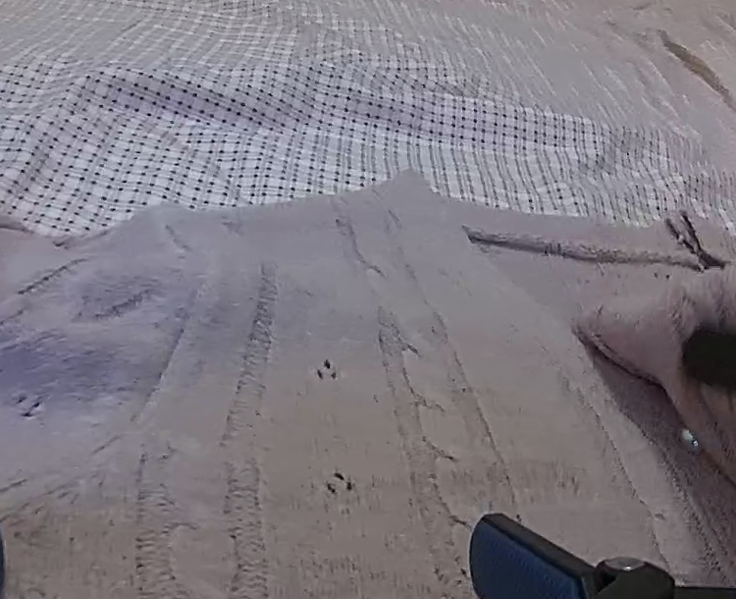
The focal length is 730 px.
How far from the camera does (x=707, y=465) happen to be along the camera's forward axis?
0.252 meters

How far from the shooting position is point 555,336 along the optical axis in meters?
0.299

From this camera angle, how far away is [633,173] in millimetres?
457

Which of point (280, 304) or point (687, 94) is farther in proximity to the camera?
point (687, 94)

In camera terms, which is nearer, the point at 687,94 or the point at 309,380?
the point at 309,380

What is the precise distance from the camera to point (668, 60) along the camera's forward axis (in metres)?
0.814

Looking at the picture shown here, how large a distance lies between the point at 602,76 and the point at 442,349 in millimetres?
506

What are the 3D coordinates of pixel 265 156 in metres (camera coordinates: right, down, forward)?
(-0.052, -0.074, 0.374)

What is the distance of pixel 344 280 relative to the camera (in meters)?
0.288

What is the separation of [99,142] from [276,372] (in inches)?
6.99

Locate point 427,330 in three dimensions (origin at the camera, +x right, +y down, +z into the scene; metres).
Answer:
(0.023, 0.011, 0.278)

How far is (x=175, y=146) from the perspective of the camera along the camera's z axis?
364 millimetres

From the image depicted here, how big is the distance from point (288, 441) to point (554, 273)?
0.582ft

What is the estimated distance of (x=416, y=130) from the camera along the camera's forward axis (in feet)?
1.451

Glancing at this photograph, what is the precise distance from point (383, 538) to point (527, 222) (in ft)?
0.713

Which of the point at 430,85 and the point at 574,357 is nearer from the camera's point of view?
the point at 574,357

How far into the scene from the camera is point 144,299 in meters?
0.241
